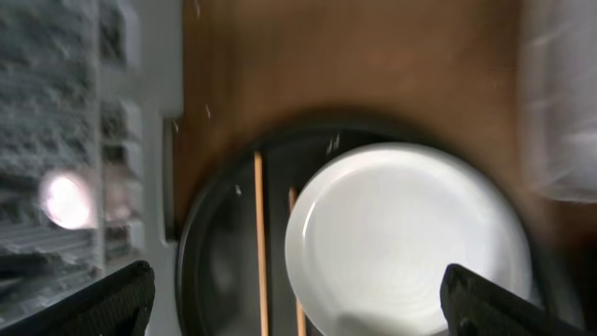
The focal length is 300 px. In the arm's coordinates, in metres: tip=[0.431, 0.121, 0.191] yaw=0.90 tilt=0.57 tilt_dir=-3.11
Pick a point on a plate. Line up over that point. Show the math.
Plate: pixel (401, 214)
Going straight down, the gripper lands at: (378, 207)
Offset right in the picture ≈ 0.019 m
Offset up in the picture ≈ -0.005 m
Picture right, in the arm's axes = (cos(yaw), sin(yaw)) = (cos(0.90), sin(0.90)) = (0.622, 0.783)
Picture up, in the arm's axes = (-sin(yaw), cos(yaw)) = (-0.783, 0.622)
Move = offset right × picture right + offset up × picture up = 0.019 × (0.622, 0.783) + (-0.005) × (-0.783, 0.622) = (0.016, 0.012) m
Goal = tip + move = (0.431, 0.121) + (0.016, 0.012) = (0.447, 0.133) m
Length of the move = √(0.016² + 0.012²) = 0.02000 m
Lined up before the move (within 0.02 m)? 0.02000 ≥ 0.02, so no
